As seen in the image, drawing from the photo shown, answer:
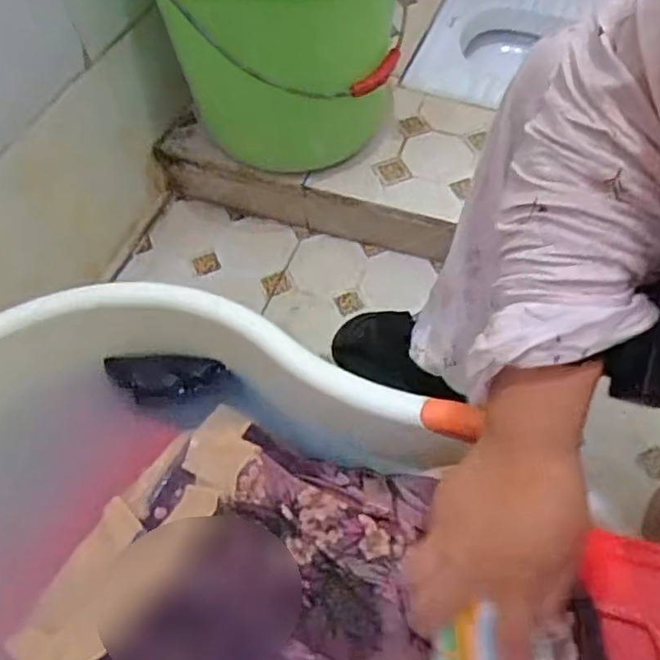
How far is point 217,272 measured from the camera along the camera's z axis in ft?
2.855

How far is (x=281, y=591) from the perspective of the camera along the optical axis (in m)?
0.457

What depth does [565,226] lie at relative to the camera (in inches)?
12.05

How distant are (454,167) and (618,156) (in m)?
0.567

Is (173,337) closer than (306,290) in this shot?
Yes

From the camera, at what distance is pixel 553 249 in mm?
311

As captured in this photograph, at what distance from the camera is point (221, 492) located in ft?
1.761

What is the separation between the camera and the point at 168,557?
521mm

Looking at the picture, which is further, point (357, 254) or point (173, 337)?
point (357, 254)

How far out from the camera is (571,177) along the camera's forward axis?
0.300 meters

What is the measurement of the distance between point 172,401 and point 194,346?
55mm

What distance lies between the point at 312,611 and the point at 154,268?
0.572m

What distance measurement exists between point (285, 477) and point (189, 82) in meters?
0.552

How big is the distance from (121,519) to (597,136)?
476mm

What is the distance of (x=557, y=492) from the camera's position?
0.327 metres

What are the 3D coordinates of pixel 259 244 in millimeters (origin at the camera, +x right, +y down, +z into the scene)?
(-96, -122, 892)

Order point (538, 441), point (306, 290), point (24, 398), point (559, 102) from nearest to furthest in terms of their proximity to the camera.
point (559, 102)
point (538, 441)
point (24, 398)
point (306, 290)

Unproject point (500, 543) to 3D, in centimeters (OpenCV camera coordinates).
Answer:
(9.3, 11.6, 33.2)

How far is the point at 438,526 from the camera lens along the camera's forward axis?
362mm

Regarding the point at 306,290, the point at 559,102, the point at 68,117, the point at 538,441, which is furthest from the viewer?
the point at 306,290

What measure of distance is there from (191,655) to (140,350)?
27.9cm

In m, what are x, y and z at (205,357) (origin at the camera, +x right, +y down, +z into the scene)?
(-0.119, 0.025, 0.632)
